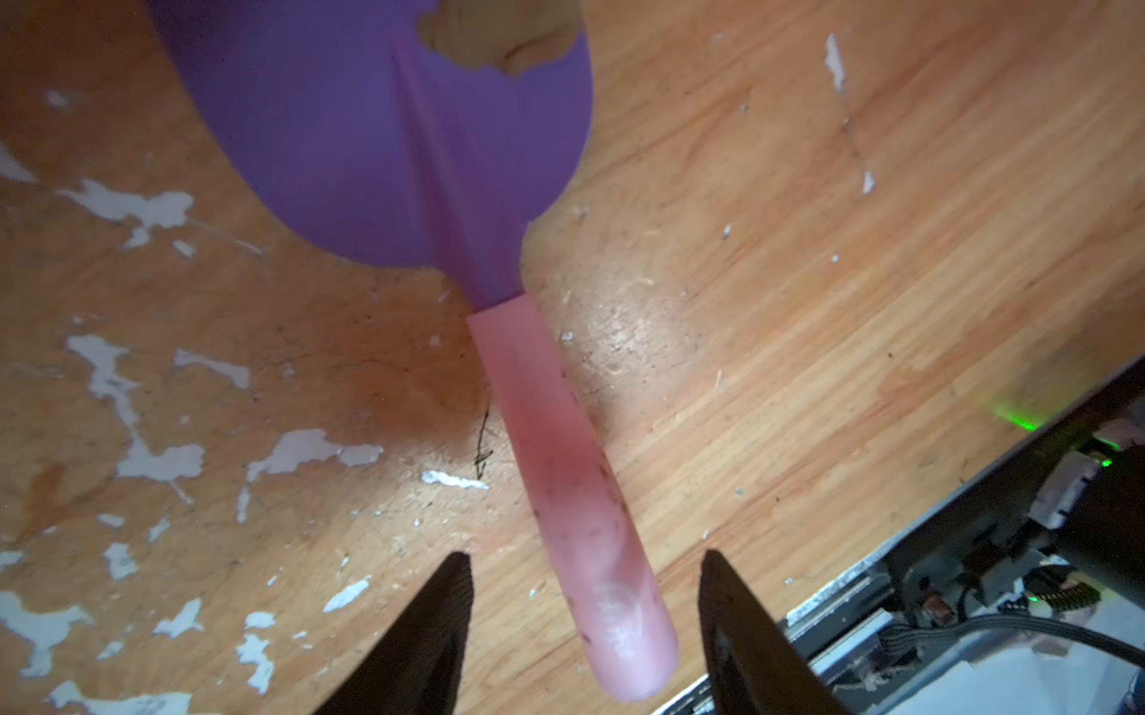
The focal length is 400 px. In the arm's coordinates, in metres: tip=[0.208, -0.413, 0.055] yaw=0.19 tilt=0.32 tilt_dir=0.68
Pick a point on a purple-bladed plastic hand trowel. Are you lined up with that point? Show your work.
Purple-bladed plastic hand trowel: at (407, 157)
Where the gripper would land: (579, 572)
Error right in the image ≈ -0.030 m
Error up in the image ≈ 0.086 m
Image right, in the arm's axes = (cos(yaw), sin(yaw)) = (cos(0.19), sin(0.19)) = (0.982, 0.189)
Image up, in the arm's axes = (-sin(yaw), cos(yaw)) = (-0.189, 0.982)
Move = error right × image right + error up × image up = -0.030 × (0.982, 0.189) + 0.086 × (-0.189, 0.982) = (-0.046, 0.079) m
Target = tip + move = (0.208, -0.413) + (-0.046, 0.079) = (0.162, -0.334) m
Length of the move = √((-0.046)² + 0.079²) = 0.091 m
Lined up (within 0.02 m)? 0.091 ≥ 0.02, so no
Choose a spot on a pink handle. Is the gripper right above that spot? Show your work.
Pink handle: at (602, 567)
Where the gripper would land: (579, 572)
Error right in the image ≈ 0.004 m
Error up in the image ≈ 0.002 m
Image right, in the arm's axes = (cos(yaw), sin(yaw)) = (cos(0.19), sin(0.19)) = (0.982, 0.189)
Image up, in the arm's axes = (-sin(yaw), cos(yaw)) = (-0.189, 0.982)
Move = error right × image right + error up × image up = 0.004 × (0.982, 0.189) + 0.002 × (-0.189, 0.982) = (0.004, 0.003) m
Target = tip + move = (0.208, -0.413) + (0.004, 0.003) = (0.212, -0.410) m
Length of the move = √(0.004² + 0.003²) = 0.005 m
Lined up (within 0.02 m)? 0.005 < 0.02, so yes
